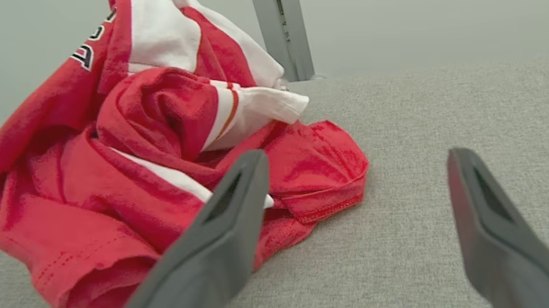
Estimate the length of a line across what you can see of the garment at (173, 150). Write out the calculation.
Actual span: about 19.6 cm
Opposite edges: (35, 286), (270, 56)
Span in pixels = sqrt((270 - 35)^2 + (286 - 56)^2) = 329 px
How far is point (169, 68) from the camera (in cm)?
23.7
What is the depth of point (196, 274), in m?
0.08
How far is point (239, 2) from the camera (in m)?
0.76
